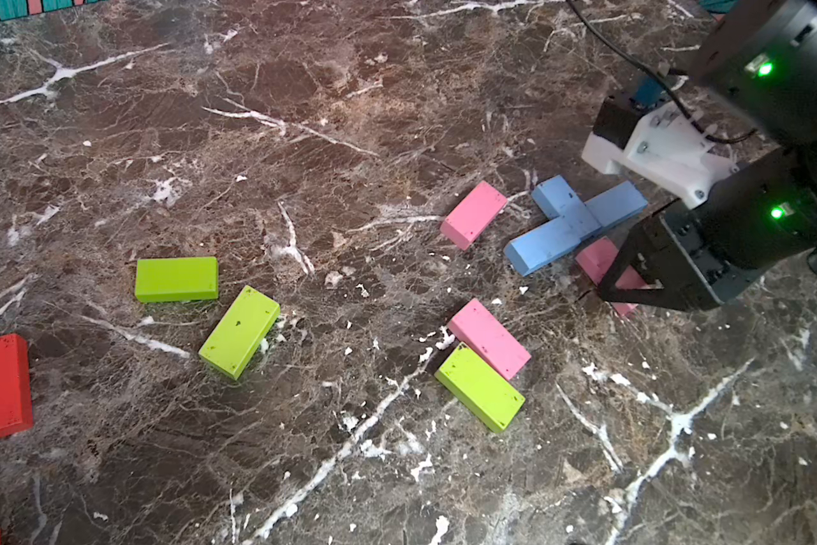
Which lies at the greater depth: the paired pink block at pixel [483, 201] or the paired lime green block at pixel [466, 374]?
the paired pink block
